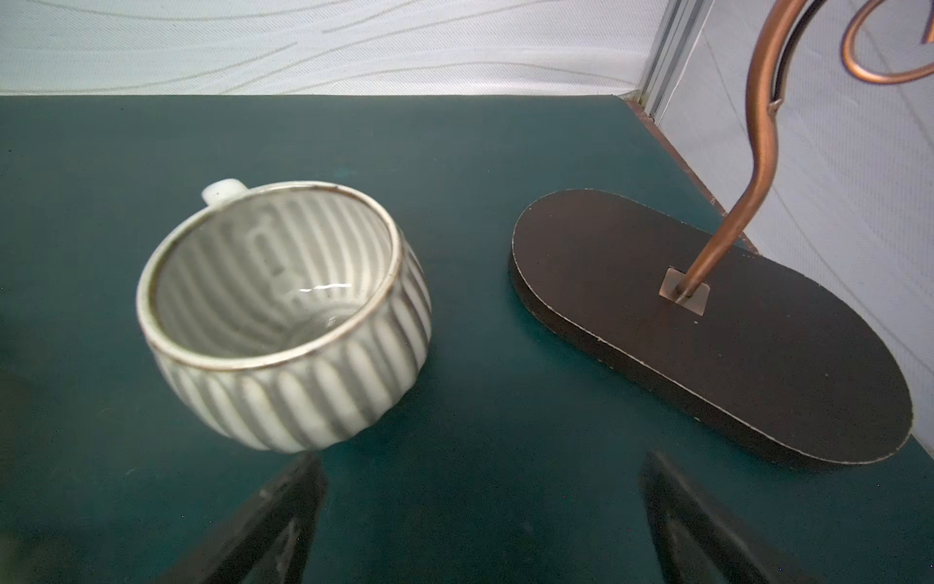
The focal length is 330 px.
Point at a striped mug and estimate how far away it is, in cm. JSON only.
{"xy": [283, 305], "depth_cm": 17.1}
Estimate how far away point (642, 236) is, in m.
0.23
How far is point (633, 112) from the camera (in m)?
0.40
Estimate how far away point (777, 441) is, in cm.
14.8
